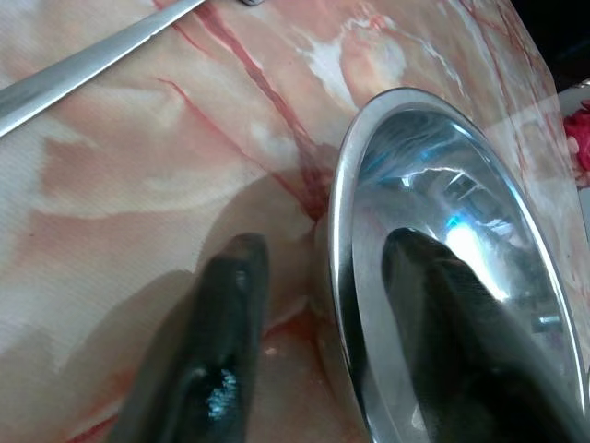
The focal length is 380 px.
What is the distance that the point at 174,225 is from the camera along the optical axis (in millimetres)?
114

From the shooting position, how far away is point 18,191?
0.09 meters

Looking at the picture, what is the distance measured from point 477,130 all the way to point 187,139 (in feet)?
0.45

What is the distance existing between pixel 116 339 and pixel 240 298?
4.2 cm

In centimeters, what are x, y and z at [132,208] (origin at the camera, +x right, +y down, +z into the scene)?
(-4.8, -0.4, 10.8)

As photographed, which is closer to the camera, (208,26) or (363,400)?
(363,400)

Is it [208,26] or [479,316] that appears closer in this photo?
[479,316]

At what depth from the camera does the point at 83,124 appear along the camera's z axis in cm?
10.5

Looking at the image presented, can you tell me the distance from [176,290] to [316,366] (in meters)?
0.06

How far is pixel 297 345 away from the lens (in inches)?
4.94

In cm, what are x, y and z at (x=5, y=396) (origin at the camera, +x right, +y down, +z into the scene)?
(-6.1, 3.6, 7.7)

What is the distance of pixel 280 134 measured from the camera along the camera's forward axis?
0.517ft

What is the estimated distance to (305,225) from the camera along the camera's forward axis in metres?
0.15

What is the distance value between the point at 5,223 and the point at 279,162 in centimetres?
9.2

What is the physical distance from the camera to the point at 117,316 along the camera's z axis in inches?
3.79

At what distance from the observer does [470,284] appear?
72mm

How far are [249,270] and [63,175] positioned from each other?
2.28 inches

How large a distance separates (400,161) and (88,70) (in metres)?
0.13

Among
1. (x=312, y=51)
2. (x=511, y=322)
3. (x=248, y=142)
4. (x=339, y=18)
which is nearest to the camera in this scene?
(x=511, y=322)

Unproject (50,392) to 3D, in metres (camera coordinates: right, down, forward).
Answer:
(-0.055, 0.038, 0.082)

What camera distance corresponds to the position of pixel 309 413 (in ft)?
0.39

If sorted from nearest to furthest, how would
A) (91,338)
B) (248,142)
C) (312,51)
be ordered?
(91,338), (248,142), (312,51)
